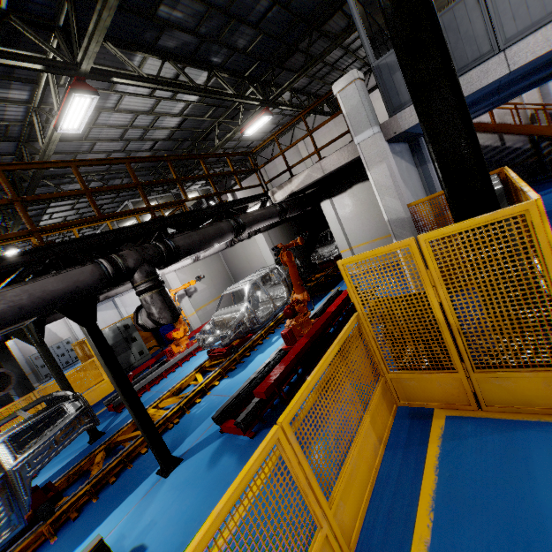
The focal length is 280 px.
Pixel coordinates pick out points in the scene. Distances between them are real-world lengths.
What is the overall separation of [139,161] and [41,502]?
6.37 meters

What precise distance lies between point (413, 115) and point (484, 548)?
6.98 meters

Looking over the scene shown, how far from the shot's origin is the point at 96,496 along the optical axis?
16.5ft

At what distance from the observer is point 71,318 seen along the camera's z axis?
433 centimetres

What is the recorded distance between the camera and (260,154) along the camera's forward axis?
2191 cm

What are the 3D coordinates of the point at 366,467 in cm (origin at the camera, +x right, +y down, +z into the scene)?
(100, 210, 310)

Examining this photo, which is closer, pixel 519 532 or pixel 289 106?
pixel 519 532

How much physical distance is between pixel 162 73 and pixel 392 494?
1202 cm

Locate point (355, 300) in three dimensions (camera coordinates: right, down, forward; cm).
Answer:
(106, 33, 375)

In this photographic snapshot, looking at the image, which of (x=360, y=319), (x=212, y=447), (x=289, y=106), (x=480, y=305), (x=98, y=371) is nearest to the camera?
(x=360, y=319)

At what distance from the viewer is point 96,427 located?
742cm

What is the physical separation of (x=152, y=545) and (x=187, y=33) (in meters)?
11.3

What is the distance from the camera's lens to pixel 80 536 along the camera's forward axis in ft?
14.1

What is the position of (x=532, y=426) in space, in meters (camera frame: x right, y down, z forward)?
(2.67, 1.57, 2.95)

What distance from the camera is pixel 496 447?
290 cm

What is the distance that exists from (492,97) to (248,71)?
8431 mm

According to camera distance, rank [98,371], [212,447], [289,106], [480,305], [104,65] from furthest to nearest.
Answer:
[289,106]
[98,371]
[104,65]
[480,305]
[212,447]

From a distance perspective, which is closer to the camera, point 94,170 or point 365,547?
point 365,547

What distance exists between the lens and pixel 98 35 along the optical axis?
574 centimetres

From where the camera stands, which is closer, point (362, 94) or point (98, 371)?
point (362, 94)

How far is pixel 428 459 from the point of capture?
3.09m

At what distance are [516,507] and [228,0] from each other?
11.4 meters

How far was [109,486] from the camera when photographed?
517cm
